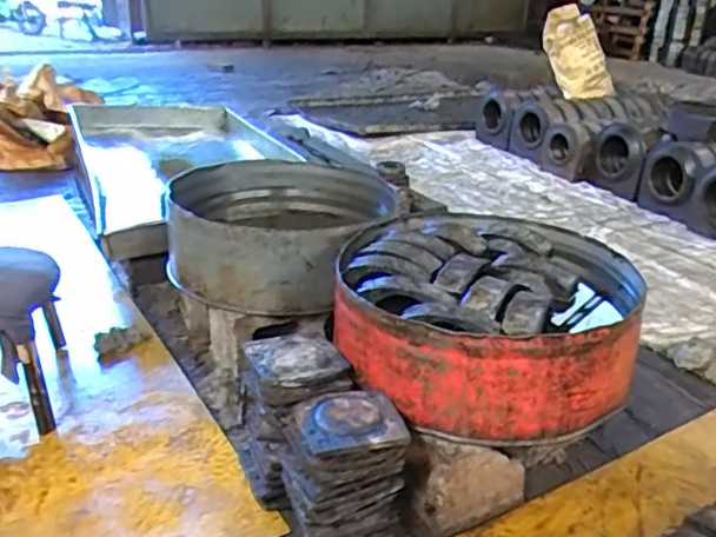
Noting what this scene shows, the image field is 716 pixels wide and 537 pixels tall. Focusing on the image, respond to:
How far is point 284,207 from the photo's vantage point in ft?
5.691

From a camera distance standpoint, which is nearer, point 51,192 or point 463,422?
point 463,422

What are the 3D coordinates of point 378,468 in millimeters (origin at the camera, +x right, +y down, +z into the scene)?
(31, 303, 1018)

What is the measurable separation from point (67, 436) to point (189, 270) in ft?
1.352

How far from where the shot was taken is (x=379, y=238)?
4.347 feet

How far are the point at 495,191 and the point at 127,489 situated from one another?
1850 mm

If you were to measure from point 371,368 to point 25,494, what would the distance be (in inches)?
26.39

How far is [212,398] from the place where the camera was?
1.445 m

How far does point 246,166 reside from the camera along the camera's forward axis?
63.51 inches

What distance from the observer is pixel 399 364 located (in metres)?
1.069

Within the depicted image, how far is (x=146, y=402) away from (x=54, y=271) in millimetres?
350

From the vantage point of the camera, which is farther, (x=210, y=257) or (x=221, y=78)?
(x=221, y=78)

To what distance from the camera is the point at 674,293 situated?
2.046 m

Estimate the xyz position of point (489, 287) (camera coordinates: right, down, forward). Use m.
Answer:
(0.231, 0.034, 1.178)

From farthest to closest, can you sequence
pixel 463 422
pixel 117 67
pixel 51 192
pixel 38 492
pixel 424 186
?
pixel 424 186, pixel 117 67, pixel 51 192, pixel 38 492, pixel 463 422

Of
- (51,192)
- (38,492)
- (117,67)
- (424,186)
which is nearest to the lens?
(38,492)

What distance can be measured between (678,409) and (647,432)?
13.8 cm

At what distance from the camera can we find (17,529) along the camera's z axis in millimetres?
1129

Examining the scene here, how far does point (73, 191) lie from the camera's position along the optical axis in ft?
6.914

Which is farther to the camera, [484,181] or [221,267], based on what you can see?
[484,181]

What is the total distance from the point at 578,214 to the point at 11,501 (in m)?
2.049

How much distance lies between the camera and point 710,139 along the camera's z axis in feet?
8.562

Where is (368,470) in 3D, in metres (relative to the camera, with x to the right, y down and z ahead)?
(0.015, 0.304, 1.010)
